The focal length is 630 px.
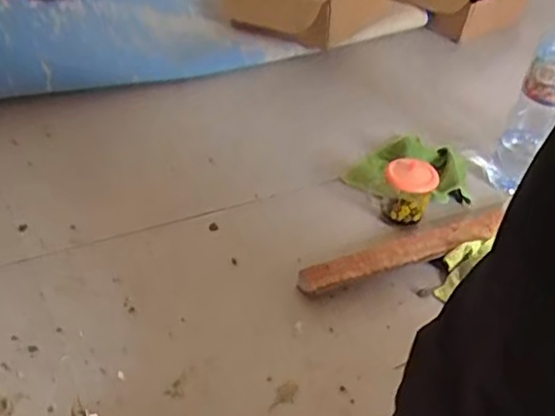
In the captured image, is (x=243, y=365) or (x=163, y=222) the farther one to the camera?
(x=163, y=222)

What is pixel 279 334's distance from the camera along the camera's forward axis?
2.691 feet

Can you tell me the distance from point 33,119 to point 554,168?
981 millimetres

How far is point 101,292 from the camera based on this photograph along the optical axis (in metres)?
0.844

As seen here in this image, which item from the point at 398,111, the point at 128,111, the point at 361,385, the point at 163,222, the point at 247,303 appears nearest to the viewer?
the point at 361,385

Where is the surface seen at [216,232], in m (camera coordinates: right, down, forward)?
(-0.094, 0.037, 0.968)

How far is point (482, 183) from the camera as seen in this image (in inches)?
45.30

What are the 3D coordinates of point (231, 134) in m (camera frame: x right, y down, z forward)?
(-0.084, -0.131, 1.152)

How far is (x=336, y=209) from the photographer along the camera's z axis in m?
1.015

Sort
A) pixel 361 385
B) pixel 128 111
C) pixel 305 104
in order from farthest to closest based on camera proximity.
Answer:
pixel 305 104
pixel 128 111
pixel 361 385

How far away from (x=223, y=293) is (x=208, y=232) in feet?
0.417

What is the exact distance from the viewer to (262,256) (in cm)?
92.6

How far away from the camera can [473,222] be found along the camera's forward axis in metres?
0.987

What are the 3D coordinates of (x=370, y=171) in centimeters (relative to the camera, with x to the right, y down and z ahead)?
(16.7, -6.5, 116.0)

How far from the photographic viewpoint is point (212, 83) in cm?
132.3

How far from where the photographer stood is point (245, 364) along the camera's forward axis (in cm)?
78.1

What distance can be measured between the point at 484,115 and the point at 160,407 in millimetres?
1270

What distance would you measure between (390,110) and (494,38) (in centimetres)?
41.9

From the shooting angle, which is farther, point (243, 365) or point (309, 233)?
point (309, 233)

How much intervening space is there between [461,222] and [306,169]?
39.7 cm

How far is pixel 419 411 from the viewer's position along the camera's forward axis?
382 millimetres

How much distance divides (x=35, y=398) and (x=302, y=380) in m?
0.314

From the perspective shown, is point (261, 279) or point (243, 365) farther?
point (261, 279)
